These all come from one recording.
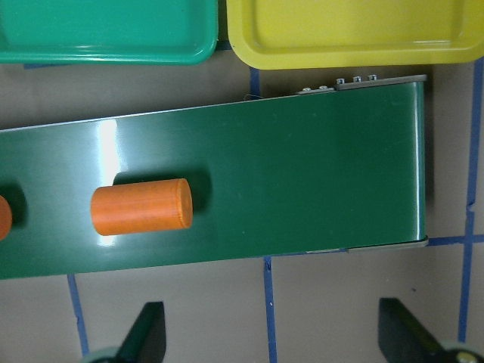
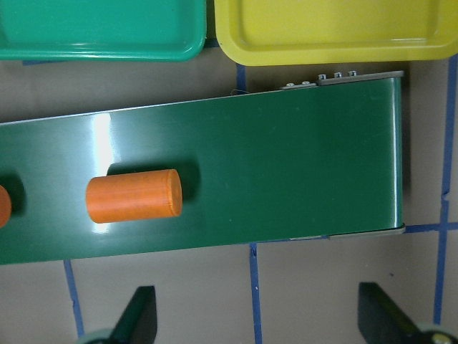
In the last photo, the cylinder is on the left.
